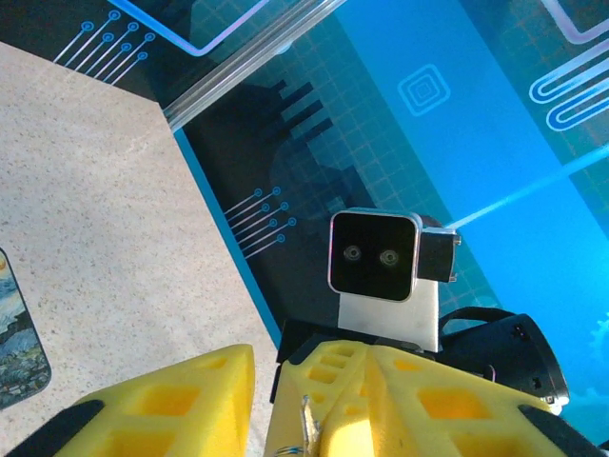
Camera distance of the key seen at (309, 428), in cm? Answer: 9.9 cm.
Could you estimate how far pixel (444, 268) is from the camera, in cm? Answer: 17.2 cm.
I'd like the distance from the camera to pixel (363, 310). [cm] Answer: 18.9 cm.
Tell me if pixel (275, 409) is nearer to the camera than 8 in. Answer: Yes.
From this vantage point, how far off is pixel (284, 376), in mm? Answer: 128 mm.
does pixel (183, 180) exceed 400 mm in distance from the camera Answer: Yes.
